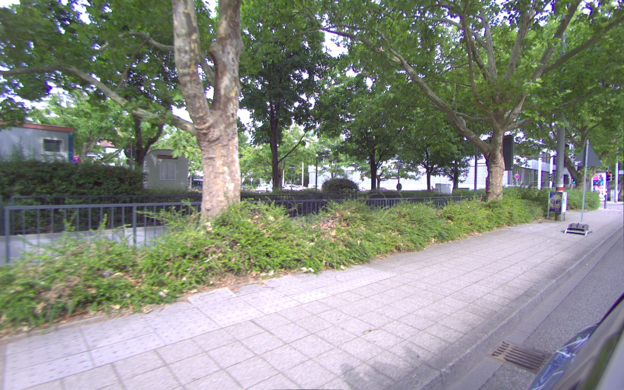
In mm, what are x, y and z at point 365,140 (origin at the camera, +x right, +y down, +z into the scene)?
(4056, -3431, 22584)

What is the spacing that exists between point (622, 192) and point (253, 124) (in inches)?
2165

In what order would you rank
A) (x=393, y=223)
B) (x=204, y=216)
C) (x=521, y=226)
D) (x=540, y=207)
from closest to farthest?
(x=204, y=216) < (x=393, y=223) < (x=521, y=226) < (x=540, y=207)

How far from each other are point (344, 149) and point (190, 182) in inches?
1367

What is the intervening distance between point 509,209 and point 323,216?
810 cm

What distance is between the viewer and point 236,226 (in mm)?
4630

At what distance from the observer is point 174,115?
5319 mm

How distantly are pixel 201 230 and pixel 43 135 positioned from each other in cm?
1266

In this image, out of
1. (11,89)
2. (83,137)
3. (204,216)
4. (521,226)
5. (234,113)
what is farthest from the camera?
(83,137)

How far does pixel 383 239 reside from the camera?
6519 mm

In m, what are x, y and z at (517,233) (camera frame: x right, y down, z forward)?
(6.36, 1.22, 9.78)

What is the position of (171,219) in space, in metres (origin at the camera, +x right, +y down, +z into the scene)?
(-2.02, 0.41, 4.79)

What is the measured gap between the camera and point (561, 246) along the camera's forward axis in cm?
778

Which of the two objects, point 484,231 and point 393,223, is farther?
point 484,231

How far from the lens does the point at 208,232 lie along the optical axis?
14.3 feet

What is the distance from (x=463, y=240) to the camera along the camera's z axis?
823cm

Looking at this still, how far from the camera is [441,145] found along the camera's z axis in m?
23.8

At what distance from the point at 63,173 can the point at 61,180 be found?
0.28m

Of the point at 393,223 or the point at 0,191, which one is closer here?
the point at 393,223

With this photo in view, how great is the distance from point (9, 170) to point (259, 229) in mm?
8085

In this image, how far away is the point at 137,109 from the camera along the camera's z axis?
514 centimetres

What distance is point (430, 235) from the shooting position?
24.5 feet
